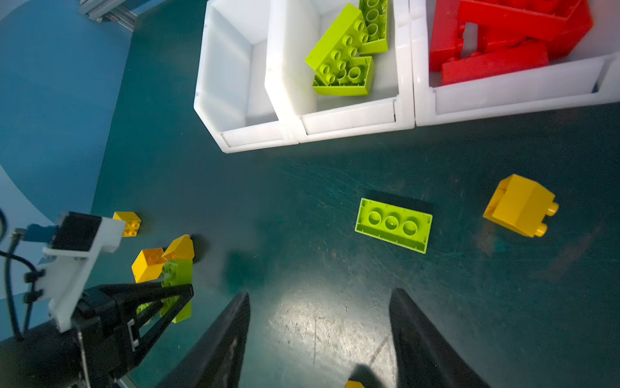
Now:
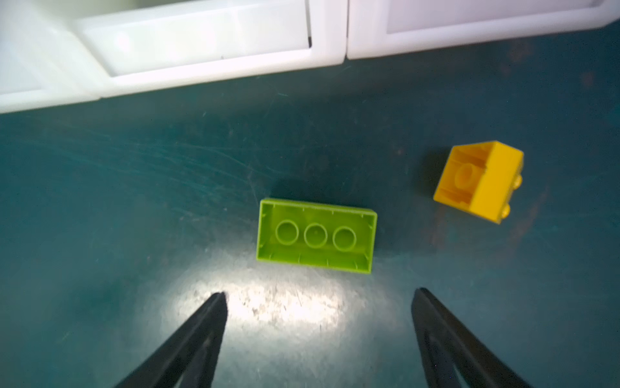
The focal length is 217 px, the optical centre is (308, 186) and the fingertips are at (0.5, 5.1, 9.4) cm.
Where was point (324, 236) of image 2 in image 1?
[396, 225]
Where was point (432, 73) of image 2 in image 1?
[484, 132]
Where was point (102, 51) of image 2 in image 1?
[307, 125]
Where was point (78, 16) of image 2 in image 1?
[303, 114]
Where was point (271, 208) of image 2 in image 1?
[366, 203]
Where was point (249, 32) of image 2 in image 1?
[366, 116]
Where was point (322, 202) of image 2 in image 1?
[398, 205]
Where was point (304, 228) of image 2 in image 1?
[384, 217]
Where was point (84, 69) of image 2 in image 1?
[299, 132]
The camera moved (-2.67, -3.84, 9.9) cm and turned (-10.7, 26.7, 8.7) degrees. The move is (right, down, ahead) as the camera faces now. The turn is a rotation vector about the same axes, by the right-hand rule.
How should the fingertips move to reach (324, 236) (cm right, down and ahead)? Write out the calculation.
In image 1: (396, 225)
Lens distortion: small
Corrected for the turn = (396, 225) rotated by (10.7, -26.7, -8.7) degrees = (292, 177)
Parallax in y = 177 - 236 = -59 px
Pixels from centre = 177 - 186 = -9 px
Depth = (focal length * move down - pixels from centre * move ahead) / parallax = (217 * (-3.84) - (-9) * 9.9) / (-59) = (-833.28 - (-89.1)) / (-59) = -744.18 / (-59) = 12.6 cm
Right of the camera: about 0.9 cm
Down from the camera: about 2.7 cm
Offset = (right, down, depth) - fingertips = (0.9, 2.7, 12.6) - (0.5, 5.1, 9.4) = (0.4, -2.4, 3.2) cm
Is that point where the fingertips would close? no
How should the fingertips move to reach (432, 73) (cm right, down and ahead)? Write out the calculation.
In image 1: (484, 132)
Lens distortion: small
Corrected for the turn = (484, 132) rotated by (10.7, -26.7, -8.7) degrees = (351, 87)
Parallax in x = 351 - 432 = -81 px
Pixels from centre = 351 - 308 = 43 px
Depth = (focal length * move right - pixels from centre * move ahead) / parallax = (217 * (-2.67) - 43 * 9.9) / (-81) = (-579.39 - 425.7) / (-81) = -1005.09 / (-81) = 12.4 cm
Right of the camera: about 7.1 cm
Down from the camera: about -6.0 cm
Offset = (right, down, depth) - fingertips = (7.1, -6.0, 12.4) - (0.5, 5.1, 9.4) = (6.6, -11.1, 3.0) cm
Is that point where the fingertips would close? no
